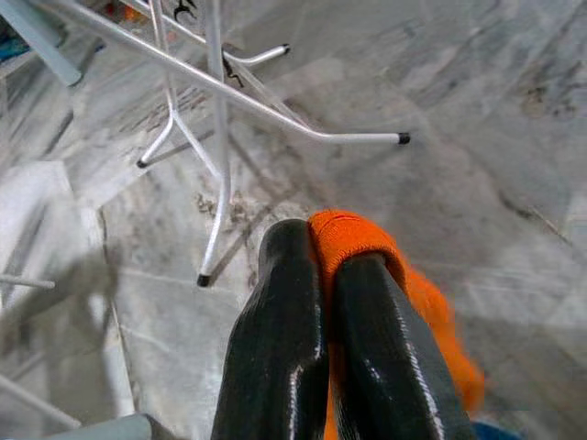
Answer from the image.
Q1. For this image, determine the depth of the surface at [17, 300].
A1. Around 1.041m

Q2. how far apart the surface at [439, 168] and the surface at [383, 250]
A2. Around 0.789m

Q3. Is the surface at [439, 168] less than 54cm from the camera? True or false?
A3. False

